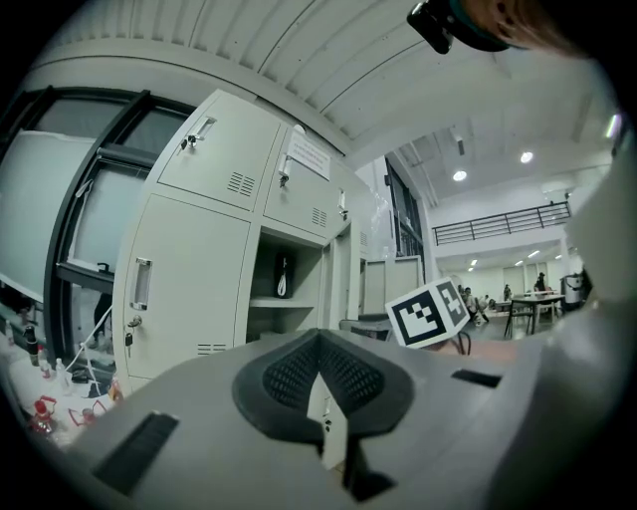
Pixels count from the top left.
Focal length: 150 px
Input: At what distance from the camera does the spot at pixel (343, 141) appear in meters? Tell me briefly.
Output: Around 1.43 meters.
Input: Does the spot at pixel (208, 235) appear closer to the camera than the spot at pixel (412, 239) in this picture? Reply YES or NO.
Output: YES.
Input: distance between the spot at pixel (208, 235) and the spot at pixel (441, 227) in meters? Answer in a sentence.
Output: It comes to 7.21 meters.
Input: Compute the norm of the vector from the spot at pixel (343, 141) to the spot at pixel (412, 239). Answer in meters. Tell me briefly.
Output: Close to 3.60 meters.
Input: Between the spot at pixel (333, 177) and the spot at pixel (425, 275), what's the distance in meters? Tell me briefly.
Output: Just about 5.45 meters.
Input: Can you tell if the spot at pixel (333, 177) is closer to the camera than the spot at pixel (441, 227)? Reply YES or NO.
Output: YES.
